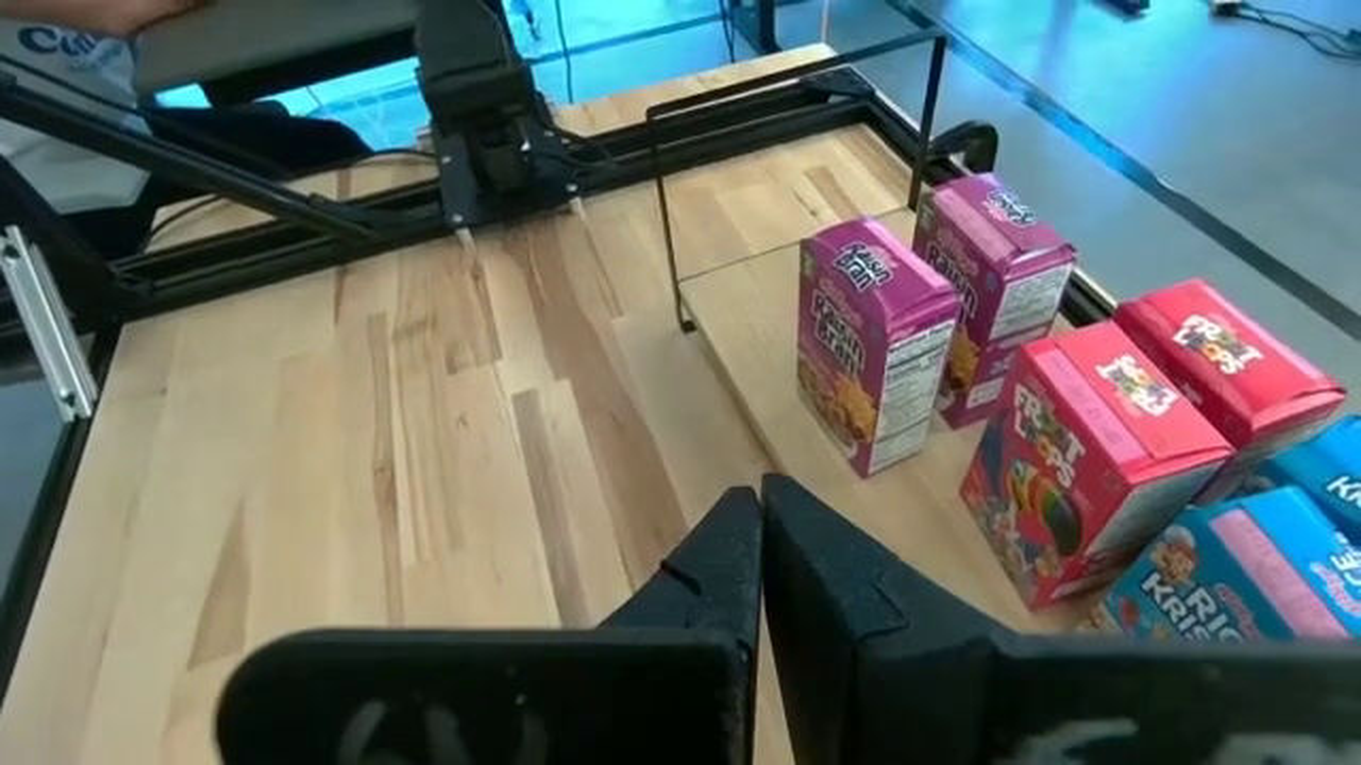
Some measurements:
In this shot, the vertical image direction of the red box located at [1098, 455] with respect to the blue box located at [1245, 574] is up.
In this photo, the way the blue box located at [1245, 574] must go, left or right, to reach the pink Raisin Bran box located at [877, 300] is left.
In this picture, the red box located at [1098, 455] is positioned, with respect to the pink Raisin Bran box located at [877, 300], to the right.
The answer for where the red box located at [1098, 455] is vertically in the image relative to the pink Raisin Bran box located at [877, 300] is down.
